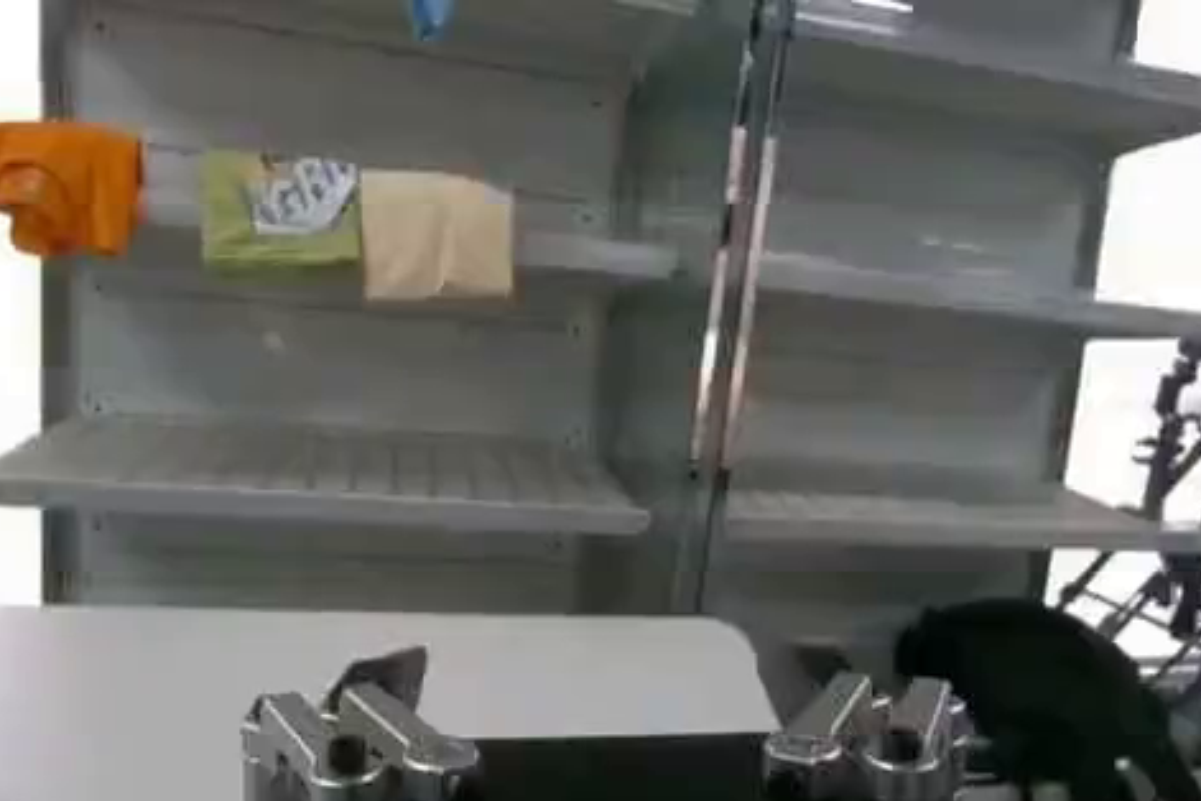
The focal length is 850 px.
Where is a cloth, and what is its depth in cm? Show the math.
Position in the image: (52, 172)
Edges: (53, 123), (53, 253)
Apparent size = 253 - 123 = 130 px
Physical size ≈ 14.7 cm
Distance from the camera = focal length × physical size / apparent size = 850 × 14.7 / 130 = 96.1 cm
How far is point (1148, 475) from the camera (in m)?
1.803
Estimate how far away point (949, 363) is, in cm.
168.5
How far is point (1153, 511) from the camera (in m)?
1.755
